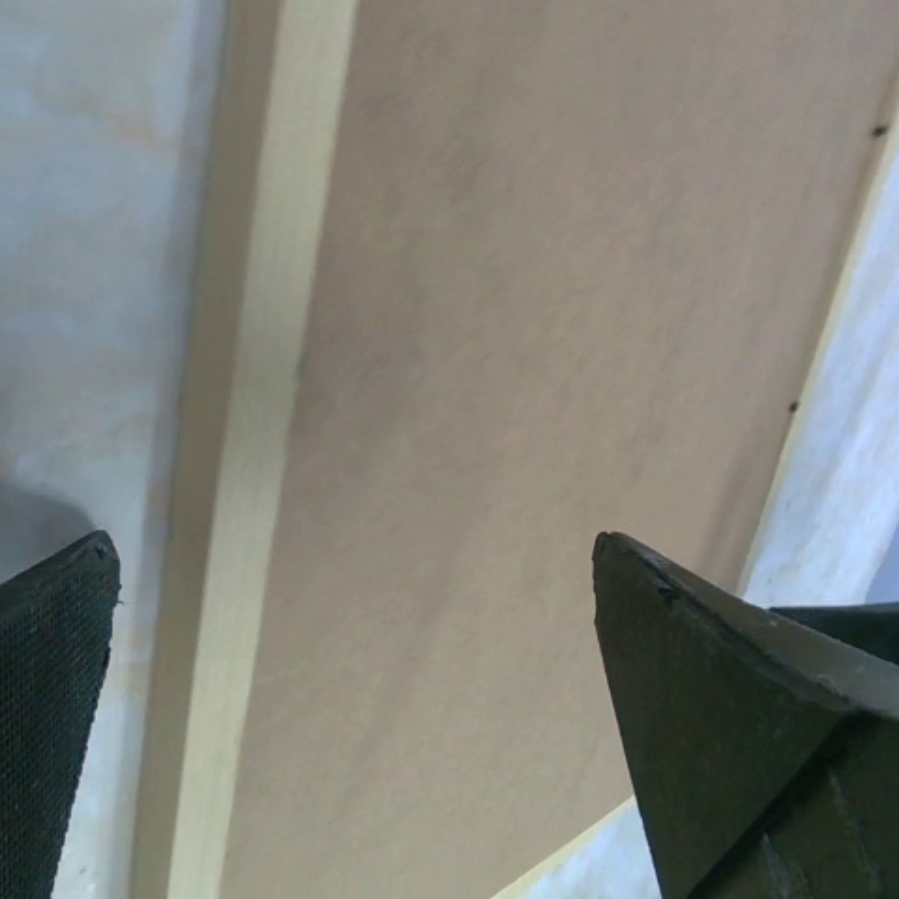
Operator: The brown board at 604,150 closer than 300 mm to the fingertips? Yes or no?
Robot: yes
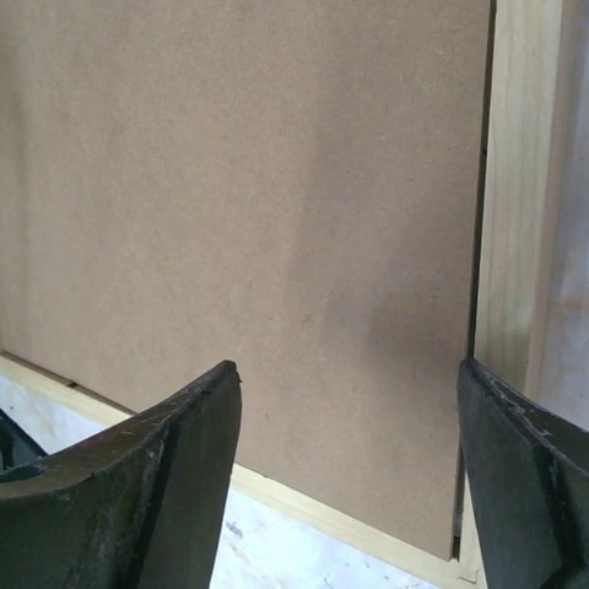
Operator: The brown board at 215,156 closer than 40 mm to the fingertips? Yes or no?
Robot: no
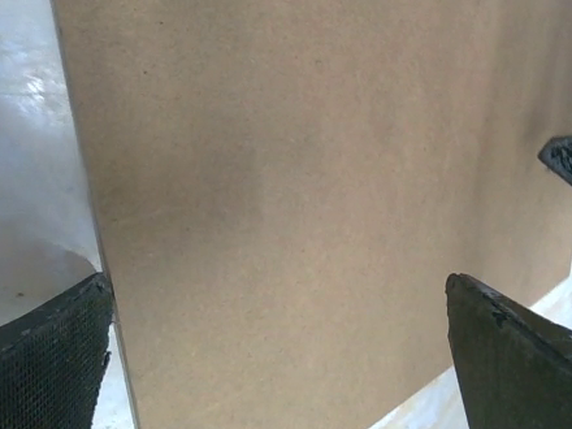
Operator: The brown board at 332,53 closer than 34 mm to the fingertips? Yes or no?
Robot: no
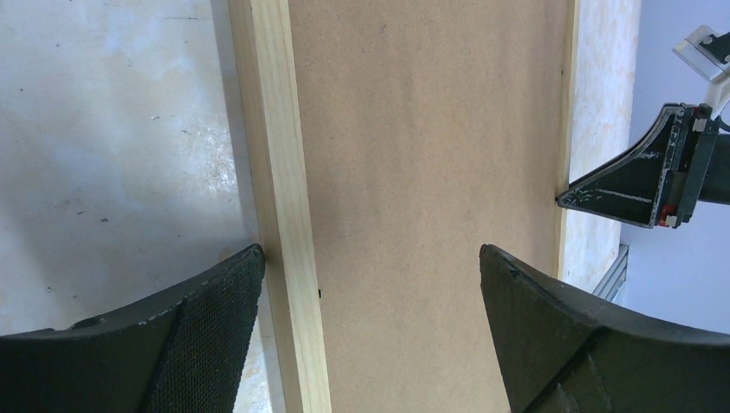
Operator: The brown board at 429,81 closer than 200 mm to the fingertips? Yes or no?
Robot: yes
